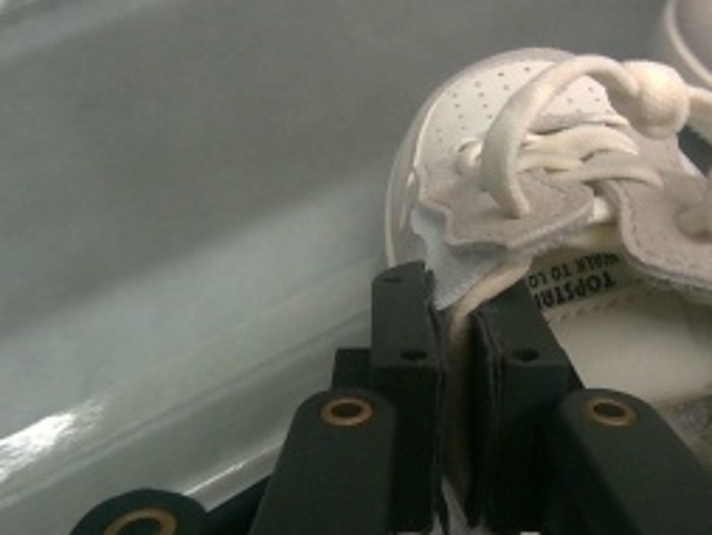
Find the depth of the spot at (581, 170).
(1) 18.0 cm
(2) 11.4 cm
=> 2
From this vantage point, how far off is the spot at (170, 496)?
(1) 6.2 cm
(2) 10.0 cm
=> 1
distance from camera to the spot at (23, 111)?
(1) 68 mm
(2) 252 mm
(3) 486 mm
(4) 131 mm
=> 2
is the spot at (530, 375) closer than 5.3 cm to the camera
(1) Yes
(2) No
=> 2
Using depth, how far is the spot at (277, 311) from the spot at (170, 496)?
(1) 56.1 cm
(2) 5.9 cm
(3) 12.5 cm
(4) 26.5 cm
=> 3
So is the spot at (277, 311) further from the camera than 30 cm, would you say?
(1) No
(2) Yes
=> 1
